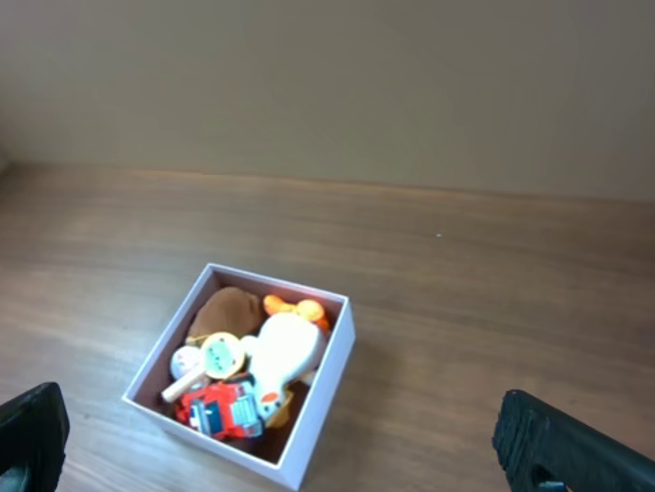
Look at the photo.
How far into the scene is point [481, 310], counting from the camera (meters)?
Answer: 0.569 meters
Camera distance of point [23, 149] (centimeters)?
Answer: 93.8 centimeters
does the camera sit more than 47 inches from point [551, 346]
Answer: nope
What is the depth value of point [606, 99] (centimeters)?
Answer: 55.3 centimeters
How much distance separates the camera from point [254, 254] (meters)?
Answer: 0.683 meters
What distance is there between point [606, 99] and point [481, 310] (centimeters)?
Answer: 29.2 centimeters
